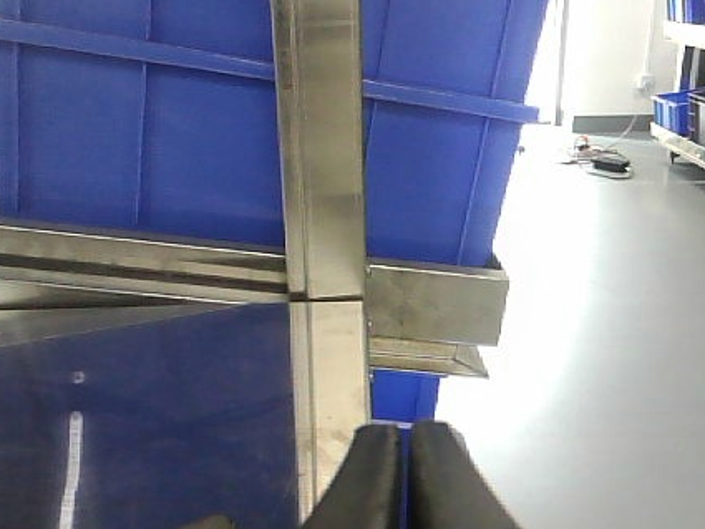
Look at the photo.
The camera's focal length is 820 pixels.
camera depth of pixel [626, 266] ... 307.4 centimeters
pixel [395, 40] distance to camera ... 68.8 centimeters
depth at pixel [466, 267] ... 74.0 centimeters
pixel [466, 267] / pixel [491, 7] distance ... 22.4 centimeters
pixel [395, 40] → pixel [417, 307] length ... 23.0 centimeters
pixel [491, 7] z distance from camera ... 68.7 centimeters
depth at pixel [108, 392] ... 52.4 centimeters
